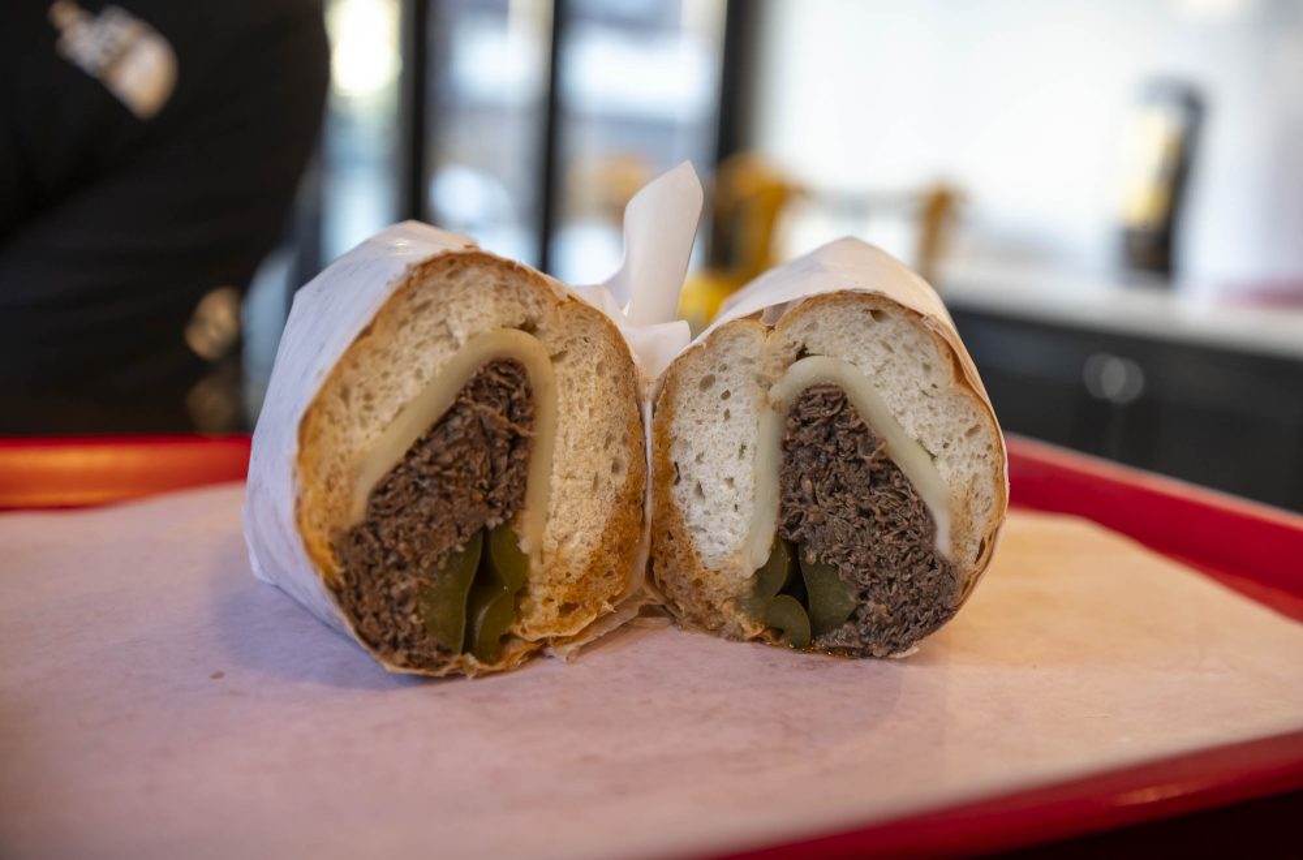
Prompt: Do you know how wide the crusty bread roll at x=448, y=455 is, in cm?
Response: ~7.9 centimeters

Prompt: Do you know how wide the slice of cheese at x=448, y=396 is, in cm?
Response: ~4.5 centimeters

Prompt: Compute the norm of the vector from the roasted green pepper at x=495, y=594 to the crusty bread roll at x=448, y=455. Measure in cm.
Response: ~3.3 centimeters

